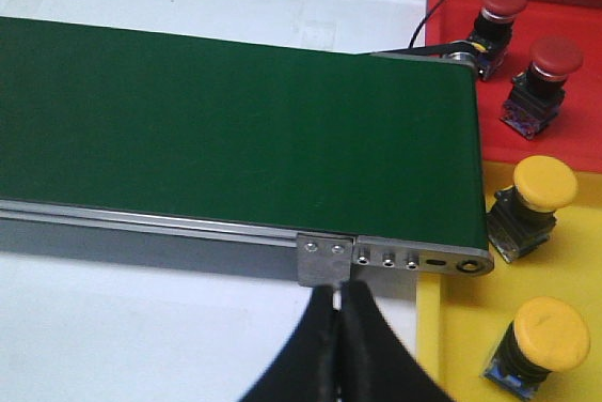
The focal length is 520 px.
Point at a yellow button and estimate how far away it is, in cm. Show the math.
Pixel: (551, 333)
Edge pixels: (537, 363), (566, 304)
Apparent size = √((566 - 537)² + (363 - 304)²) = 66 px
True size ≈ 3.5 cm
Depth = focal length · true size / apparent size = 520 · 3.5 / 66 = 27.6 cm
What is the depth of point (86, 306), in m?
0.34
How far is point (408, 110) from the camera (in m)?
0.35
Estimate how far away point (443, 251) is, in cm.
29.5
